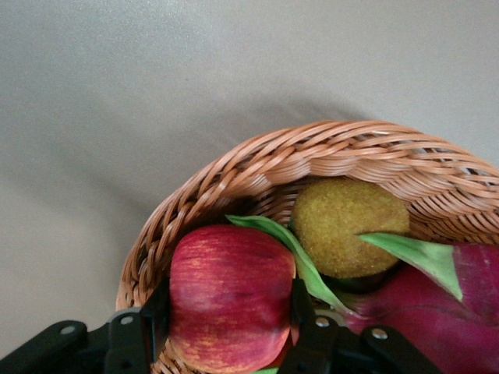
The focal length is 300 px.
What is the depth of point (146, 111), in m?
0.201
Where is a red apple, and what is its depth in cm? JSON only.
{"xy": [230, 296], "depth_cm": 12.9}
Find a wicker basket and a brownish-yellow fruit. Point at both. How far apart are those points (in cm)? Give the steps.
Wicker basket: pixel (234, 167), depth ≈ 14.5 cm
Brownish-yellow fruit: pixel (347, 226), depth ≈ 15.5 cm
Offset in the image plane ≈ 6.5 cm
Depth offset = 15.5 - 14.5 = 1.0 cm
Distance = sqrt(offset in the image plane^2 + depth offset^2) = sqrt(6.5^2 + 1.0^2) = 6.6 cm
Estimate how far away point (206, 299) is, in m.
0.129
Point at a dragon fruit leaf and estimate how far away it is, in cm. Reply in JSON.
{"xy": [303, 262], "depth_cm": 15.9}
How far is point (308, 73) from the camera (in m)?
0.195
